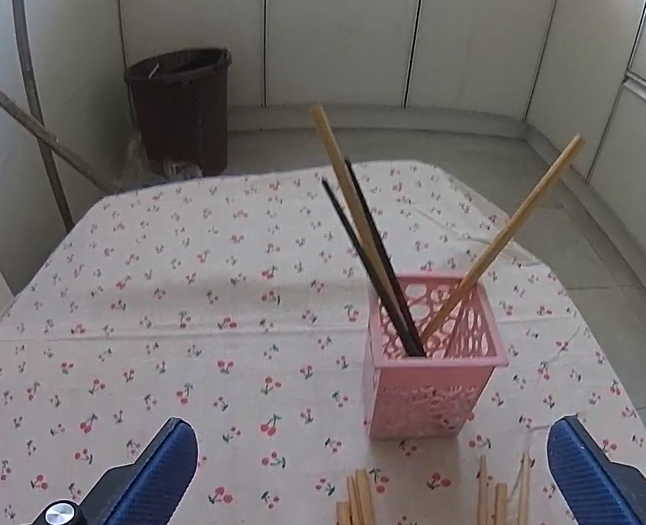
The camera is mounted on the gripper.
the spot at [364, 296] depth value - 397 mm.
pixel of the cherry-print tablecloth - [206, 337]
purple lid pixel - No purple lid in this image.
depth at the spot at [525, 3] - 980 mm.
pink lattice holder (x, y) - [432, 365]
